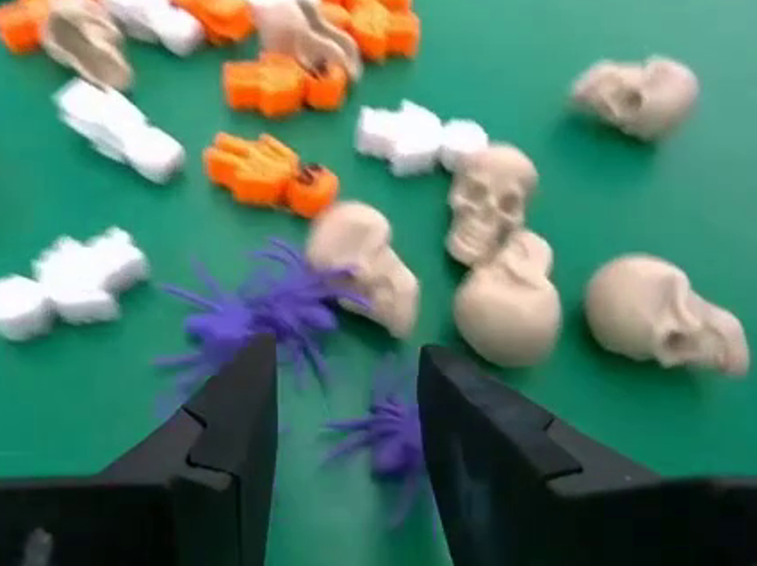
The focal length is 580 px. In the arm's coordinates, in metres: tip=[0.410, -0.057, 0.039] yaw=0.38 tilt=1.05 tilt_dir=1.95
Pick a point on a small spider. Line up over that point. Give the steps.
Small spider: at (383, 433)
Going straight down, the gripper lands at: (344, 421)
Error right in the image: about 0.009 m
Error up in the image: about -0.002 m
Image right, in the arm's axes = (cos(yaw), sin(yaw)) = (cos(0.38), sin(0.38)) = (0.929, 0.371)
Image up, in the arm's axes = (-sin(yaw), cos(yaw)) = (-0.371, 0.929)
Move = error right * image right + error up * image up = 0.009 * (0.929, 0.371) + (-0.002) * (-0.371, 0.929) = (0.009, 0.001) m
Target = tip + move = (0.410, -0.057) + (0.009, 0.001) = (0.419, -0.056) m
Distance to move = sqrt(0.009^2 + 0.001^2) = 0.009 m
Lined up to begin with (within 0.02 m)? 0.009 < 0.02, so yes
